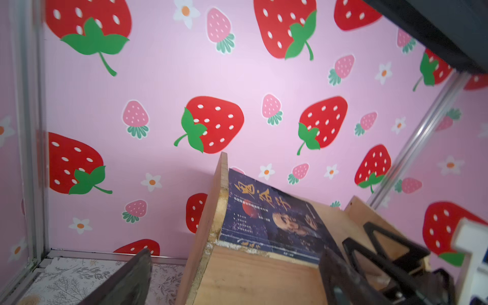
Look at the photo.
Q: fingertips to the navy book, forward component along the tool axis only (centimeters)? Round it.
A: 15 cm along the approach axis.
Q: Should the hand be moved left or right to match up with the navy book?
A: Hmm, right.
